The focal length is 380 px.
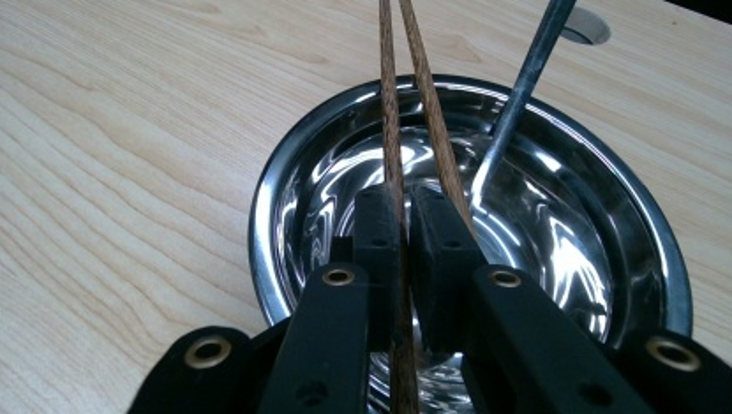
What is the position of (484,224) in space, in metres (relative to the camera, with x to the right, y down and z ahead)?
(0.052, 0.008, 0.169)

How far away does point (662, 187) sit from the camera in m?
0.21

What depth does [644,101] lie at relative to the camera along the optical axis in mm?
246

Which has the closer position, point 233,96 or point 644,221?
point 644,221

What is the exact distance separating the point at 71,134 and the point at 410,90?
0.552ft

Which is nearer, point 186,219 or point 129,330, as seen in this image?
point 129,330

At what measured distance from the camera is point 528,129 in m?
0.16

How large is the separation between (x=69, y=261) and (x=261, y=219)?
10.0cm

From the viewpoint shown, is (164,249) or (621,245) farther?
(164,249)

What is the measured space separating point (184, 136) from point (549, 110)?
172mm

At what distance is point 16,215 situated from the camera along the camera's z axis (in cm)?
16.4

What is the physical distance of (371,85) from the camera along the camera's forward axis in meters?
0.15

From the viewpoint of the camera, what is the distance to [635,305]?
0.12 metres

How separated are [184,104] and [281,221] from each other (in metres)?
0.13

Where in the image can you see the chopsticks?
(394, 161)

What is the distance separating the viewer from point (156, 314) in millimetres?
148

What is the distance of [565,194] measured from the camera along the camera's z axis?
15.3cm

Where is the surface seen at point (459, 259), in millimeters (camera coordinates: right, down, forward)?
(18, 10, 75)
